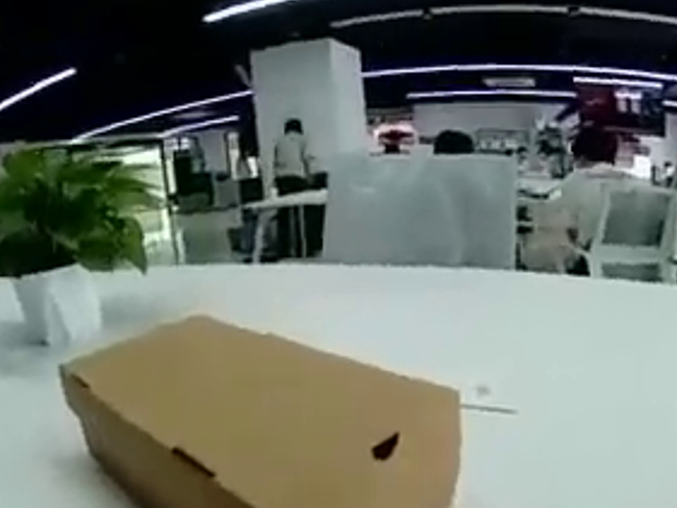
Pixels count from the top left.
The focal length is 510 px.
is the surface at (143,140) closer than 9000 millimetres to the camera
Yes

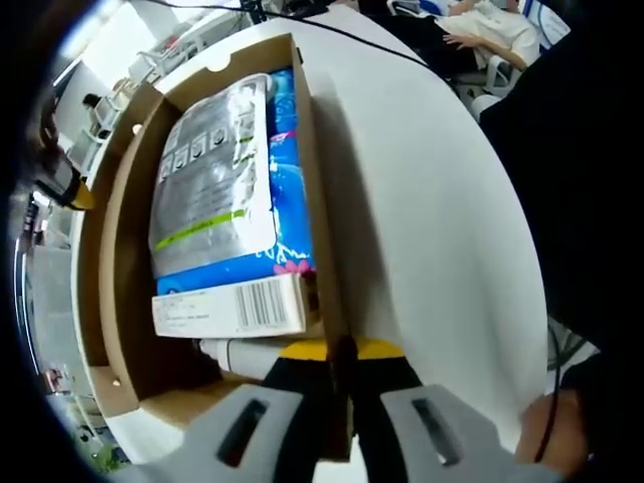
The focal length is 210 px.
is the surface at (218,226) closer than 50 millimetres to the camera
No

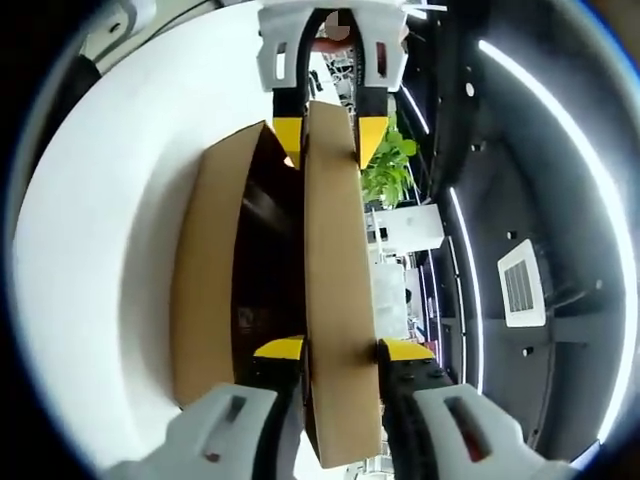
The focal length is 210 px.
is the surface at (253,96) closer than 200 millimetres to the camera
No

